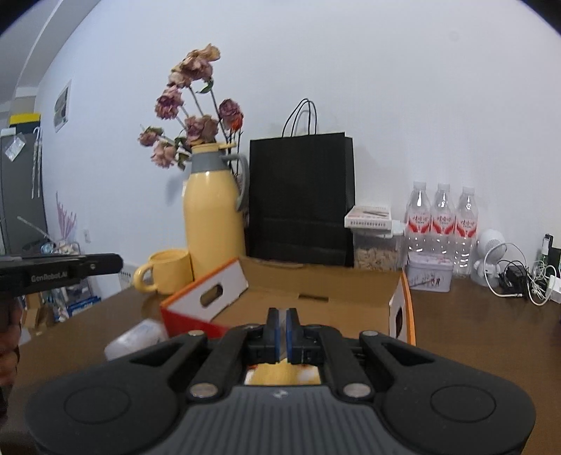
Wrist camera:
Query: Give me the depth of pixel (430, 358).
(A) 2.7 centimetres
(B) 4.2 centimetres
(C) 6.6 centimetres
Result: C
Query: Out of pixel (352, 314) and pixel (153, 191), which one is the farther away?
(A) pixel (153, 191)
(B) pixel (352, 314)
Result: A
Query: What depth would a depth sensor at the camera report for pixel (216, 312)?
(A) 44.8 centimetres
(B) 26.3 centimetres
Result: A
Query: What's the camera depth reading for pixel (308, 241)?
(A) 37.0 centimetres
(B) 62.0 centimetres
Result: B
Query: Give me the depth of pixel (216, 50).
(A) 74.1 centimetres
(B) 41.2 centimetres
Result: B
